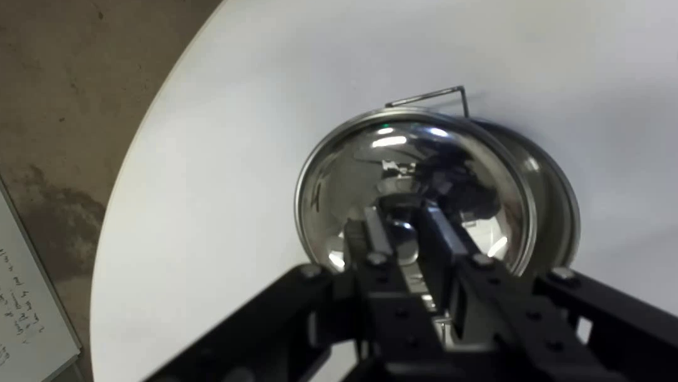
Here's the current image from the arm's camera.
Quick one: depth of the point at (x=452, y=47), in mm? ~219 mm.
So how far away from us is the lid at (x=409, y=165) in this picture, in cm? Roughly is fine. ~19 cm.
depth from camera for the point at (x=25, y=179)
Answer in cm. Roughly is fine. ~142 cm.
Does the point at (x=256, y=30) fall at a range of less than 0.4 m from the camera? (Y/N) Y.
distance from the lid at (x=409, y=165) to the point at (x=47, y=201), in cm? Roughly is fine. ~157 cm.
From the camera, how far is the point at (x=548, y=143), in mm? ~219 mm.
